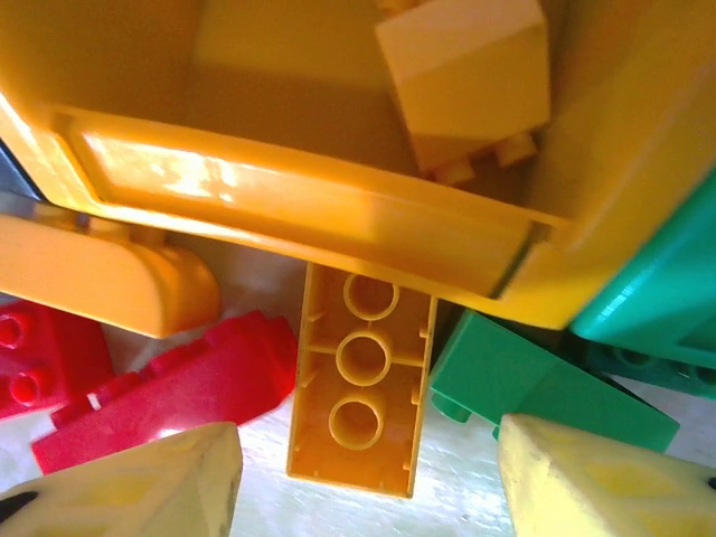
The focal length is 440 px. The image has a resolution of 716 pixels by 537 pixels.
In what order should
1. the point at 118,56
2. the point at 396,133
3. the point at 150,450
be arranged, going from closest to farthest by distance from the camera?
the point at 150,450 < the point at 118,56 < the point at 396,133

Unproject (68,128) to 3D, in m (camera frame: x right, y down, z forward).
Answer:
(-0.057, -0.028, 0.084)

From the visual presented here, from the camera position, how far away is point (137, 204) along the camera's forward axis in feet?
0.314

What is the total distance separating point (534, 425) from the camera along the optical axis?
0.083 m

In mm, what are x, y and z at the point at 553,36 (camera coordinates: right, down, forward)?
(48, -59, 109)

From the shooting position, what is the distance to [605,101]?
0.240 feet

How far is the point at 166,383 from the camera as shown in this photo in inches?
4.03

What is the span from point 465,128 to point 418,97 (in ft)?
0.044

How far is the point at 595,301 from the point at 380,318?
0.043m

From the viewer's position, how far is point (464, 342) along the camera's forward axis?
9.4 centimetres

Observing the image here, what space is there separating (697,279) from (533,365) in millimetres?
34

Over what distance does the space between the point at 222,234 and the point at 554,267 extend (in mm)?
68

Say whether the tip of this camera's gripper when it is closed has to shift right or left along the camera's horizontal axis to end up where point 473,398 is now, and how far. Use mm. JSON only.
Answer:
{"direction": "right", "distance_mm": 23}

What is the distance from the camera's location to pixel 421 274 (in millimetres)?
90

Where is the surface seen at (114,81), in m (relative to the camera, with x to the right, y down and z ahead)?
(-0.056, -0.043, 0.098)

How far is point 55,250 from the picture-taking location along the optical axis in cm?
10.4

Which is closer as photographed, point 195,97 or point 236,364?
point 236,364

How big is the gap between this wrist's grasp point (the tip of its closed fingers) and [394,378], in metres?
0.016

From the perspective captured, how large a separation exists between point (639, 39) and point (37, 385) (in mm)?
154

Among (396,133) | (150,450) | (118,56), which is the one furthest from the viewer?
(396,133)

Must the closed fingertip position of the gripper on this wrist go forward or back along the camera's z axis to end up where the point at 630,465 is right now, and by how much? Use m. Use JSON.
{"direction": "back", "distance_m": 0.024}

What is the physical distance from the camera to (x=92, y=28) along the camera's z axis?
89 mm

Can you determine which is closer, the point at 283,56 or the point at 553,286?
the point at 553,286

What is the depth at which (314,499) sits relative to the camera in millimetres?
132

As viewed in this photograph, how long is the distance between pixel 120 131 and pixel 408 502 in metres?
0.122

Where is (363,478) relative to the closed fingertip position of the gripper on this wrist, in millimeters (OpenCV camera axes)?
(-1, 14, 11)

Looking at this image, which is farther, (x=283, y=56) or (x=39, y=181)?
(x=283, y=56)
